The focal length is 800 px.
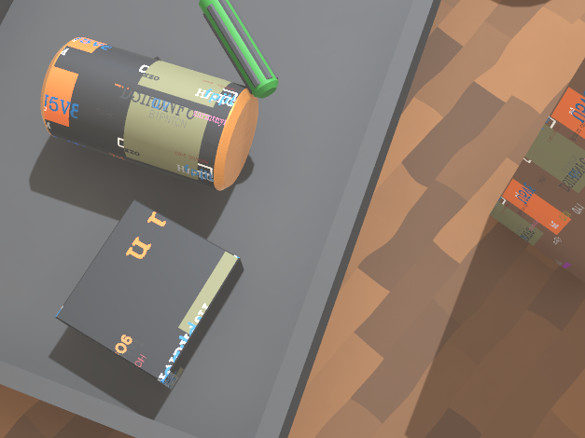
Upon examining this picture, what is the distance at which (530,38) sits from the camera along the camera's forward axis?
0.547m

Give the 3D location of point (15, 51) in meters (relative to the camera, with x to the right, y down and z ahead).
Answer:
(-0.195, -0.118, 0.556)

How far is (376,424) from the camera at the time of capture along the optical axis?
18.47 inches

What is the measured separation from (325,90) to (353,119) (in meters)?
0.028

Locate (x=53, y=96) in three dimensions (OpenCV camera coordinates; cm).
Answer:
(-14.3, -7.4, 47.5)

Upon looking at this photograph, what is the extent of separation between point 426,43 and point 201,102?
0.175 m

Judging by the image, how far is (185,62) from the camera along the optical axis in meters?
0.548

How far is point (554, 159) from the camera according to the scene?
1.320ft

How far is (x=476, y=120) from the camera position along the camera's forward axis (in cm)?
52.9

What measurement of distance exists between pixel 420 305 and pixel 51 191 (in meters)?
0.248

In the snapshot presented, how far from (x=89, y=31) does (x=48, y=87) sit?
9.9cm

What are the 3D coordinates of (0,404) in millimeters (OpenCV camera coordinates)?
(-177, 113, 480)

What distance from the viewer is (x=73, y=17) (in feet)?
1.847

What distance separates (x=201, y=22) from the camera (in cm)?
55.7

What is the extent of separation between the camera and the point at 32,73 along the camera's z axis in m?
0.549

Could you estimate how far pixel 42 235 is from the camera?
20.11 inches

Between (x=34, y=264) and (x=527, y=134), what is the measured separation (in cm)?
32.8

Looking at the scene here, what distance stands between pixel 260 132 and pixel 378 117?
105 mm
